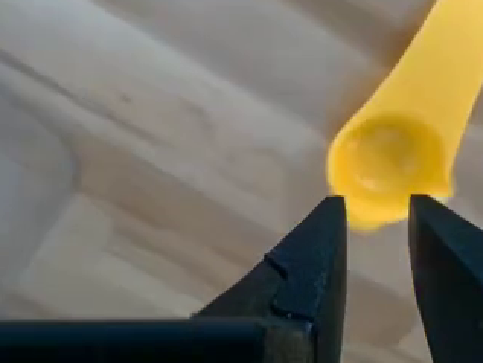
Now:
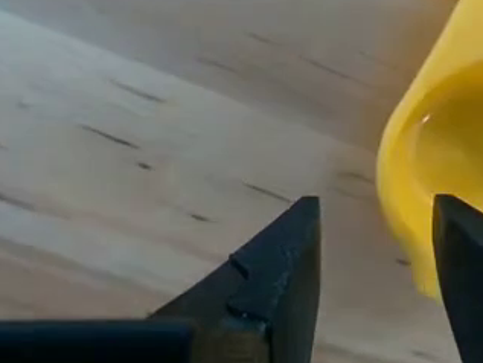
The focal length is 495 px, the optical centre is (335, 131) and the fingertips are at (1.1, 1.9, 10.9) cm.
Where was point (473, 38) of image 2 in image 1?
[391, 97]
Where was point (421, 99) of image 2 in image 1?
[356, 125]
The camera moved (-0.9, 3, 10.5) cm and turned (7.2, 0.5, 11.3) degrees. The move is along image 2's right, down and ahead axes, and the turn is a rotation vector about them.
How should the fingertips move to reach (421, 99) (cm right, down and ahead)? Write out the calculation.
In image 1: (356, 125)
Lens distortion: small
Corrected for the turn = (356, 125) rotated by (-7.2, -0.5, -11.3) degrees = (356, 183)
Shift in y = 183 − 99 = 84 px
Pixels from centre = 183 − 131 = 52 px
Depth = (focal length × move down − pixels from centre × move ahead) ÷ shift = (495 × 3 − 52 × 10.5) ÷ 84 = (1485 − 546) ÷ 84 = 939 ÷ 84 = 11.2 cm
Right of the camera = (x − centre x) × depth ÷ focal length = (421 − 335) × 11.2 ÷ 495 = 1.9 cm
Down from the camera = (y − centre y) × depth ÷ focal length = (99 − 131) × 11.2 ÷ 495 = -0.7 cm
From the fingertips = (right, down, depth) − fingertips = (1.9, -0.7, 11.2) − (1.1, 1.9, 10.9) = (0.8, -2.6, 0.3) cm
Is that point where the fingertips would close? no
